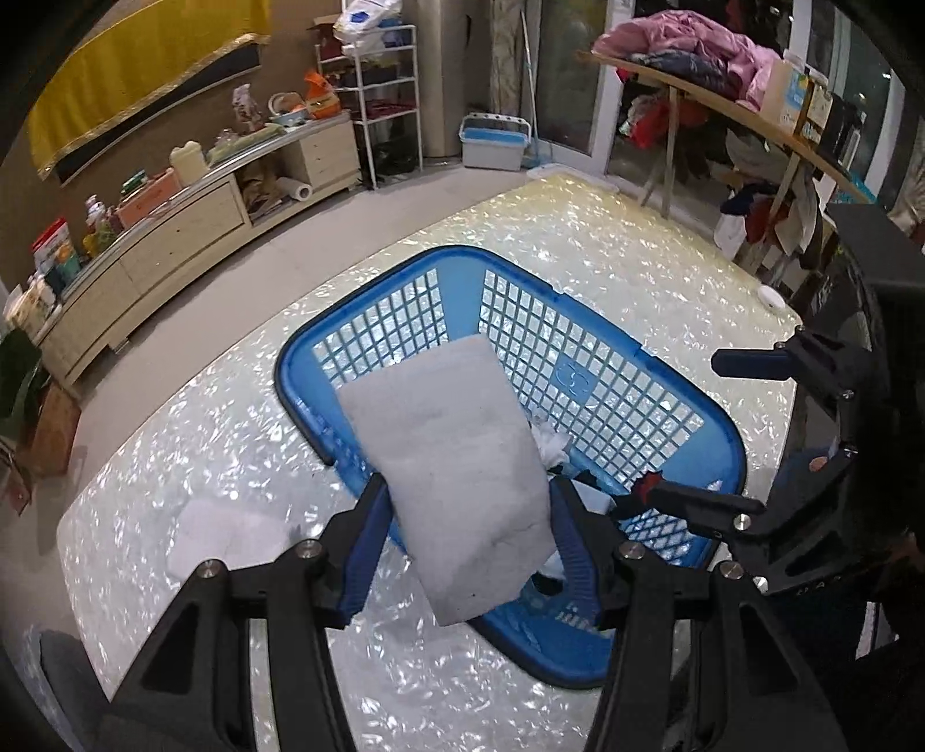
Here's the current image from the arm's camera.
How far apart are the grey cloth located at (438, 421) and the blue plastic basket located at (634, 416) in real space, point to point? 7.0 inches
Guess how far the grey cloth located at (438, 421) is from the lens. 4.3 inches
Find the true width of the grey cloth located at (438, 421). 2.0 inches
